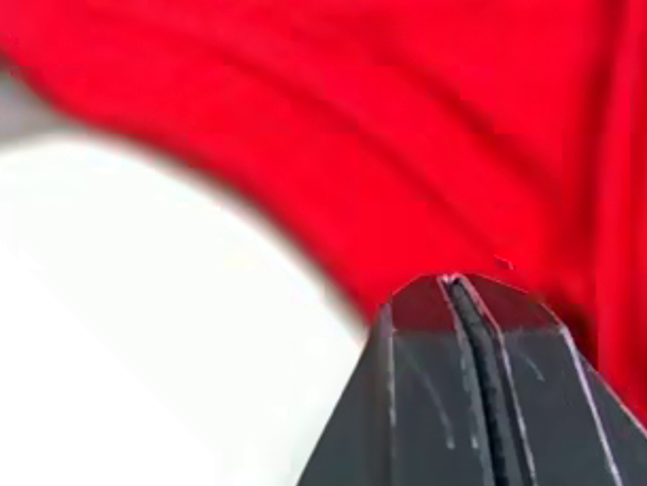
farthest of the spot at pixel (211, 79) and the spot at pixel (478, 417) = spot at pixel (211, 79)
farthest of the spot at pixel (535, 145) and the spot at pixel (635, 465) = spot at pixel (535, 145)
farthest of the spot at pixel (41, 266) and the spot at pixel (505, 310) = spot at pixel (41, 266)
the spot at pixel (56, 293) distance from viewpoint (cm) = 11.8
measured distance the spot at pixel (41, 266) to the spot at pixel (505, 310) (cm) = 7.2
